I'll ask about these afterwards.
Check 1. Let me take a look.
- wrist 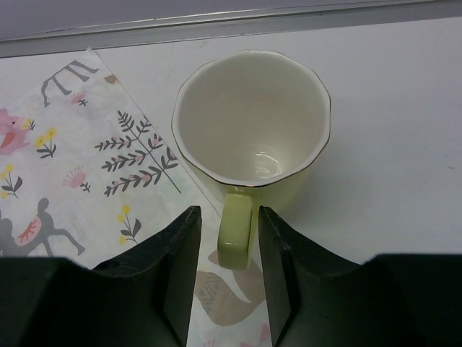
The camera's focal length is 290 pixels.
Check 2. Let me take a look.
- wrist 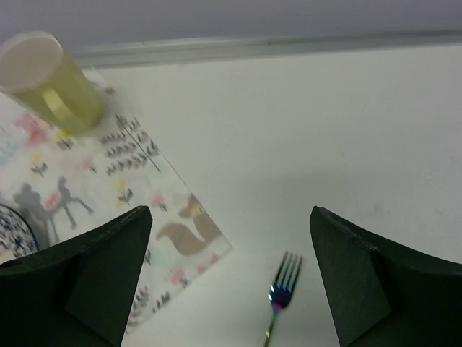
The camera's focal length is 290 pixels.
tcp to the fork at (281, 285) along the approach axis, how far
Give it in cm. That'd be 2.3 cm.
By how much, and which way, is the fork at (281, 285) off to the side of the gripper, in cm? Should be 5.5 cm to the right.
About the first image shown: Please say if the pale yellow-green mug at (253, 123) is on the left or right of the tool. Right!
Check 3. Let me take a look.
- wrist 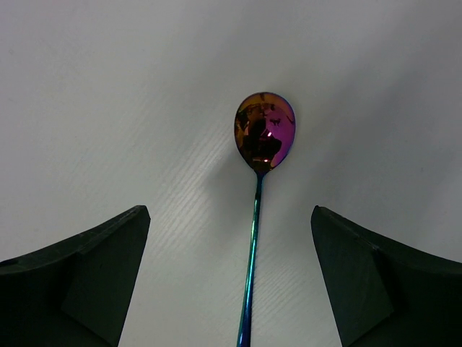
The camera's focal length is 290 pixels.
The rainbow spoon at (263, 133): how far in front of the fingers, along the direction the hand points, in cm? Still 4.7 cm.
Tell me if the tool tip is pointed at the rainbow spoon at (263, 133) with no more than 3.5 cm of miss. Yes.
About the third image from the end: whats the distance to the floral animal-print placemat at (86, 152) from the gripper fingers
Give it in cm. Close to 19.5 cm.
